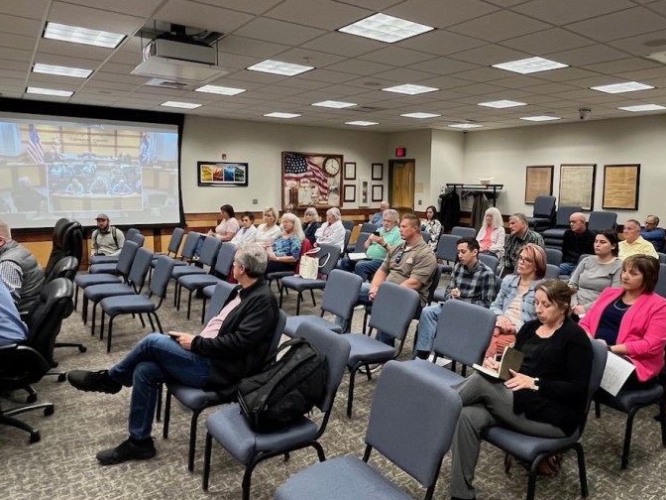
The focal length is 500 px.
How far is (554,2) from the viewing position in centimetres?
356

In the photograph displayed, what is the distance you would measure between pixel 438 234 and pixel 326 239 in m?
2.21

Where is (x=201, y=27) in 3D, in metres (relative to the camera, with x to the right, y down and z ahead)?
(-1.09, -1.84, 4.11)

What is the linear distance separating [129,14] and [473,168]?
956cm

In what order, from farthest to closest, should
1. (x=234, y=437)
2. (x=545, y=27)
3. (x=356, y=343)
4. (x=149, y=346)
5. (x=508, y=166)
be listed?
(x=508, y=166)
(x=545, y=27)
(x=356, y=343)
(x=149, y=346)
(x=234, y=437)

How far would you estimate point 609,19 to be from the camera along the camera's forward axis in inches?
153

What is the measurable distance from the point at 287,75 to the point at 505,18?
277 cm

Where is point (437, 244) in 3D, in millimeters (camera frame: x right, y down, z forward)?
(1504, -77, 7298)

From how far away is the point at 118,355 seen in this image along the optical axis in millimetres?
4327

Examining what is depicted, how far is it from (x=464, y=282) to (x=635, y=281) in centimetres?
129

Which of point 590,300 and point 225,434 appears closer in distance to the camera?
point 225,434

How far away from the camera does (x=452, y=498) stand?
226 cm

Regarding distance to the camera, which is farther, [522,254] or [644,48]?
[644,48]

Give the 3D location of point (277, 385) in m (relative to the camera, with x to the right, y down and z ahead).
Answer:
(-0.24, 0.59, 2.15)

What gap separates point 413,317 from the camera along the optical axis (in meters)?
3.40

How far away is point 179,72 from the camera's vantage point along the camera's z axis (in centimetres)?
451

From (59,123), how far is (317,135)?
520cm

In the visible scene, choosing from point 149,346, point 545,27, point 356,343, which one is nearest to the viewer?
point 149,346

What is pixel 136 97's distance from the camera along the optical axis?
24.4ft

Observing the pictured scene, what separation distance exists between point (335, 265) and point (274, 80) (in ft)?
7.97

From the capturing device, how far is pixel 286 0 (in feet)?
11.5

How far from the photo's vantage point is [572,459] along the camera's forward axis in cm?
282

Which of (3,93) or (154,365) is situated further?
(3,93)
